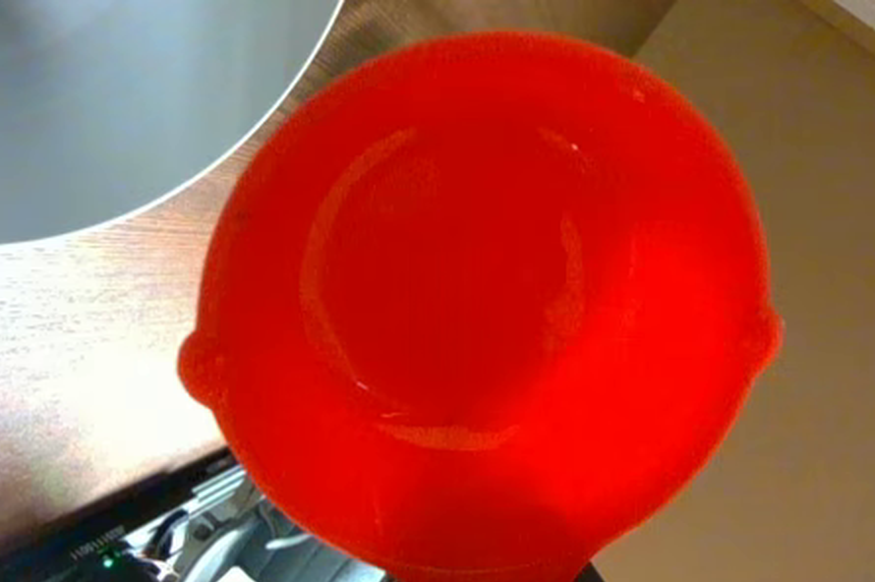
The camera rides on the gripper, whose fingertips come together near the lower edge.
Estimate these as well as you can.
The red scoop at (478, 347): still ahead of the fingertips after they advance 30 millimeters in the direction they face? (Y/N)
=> N
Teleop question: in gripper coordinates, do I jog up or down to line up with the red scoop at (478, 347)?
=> up
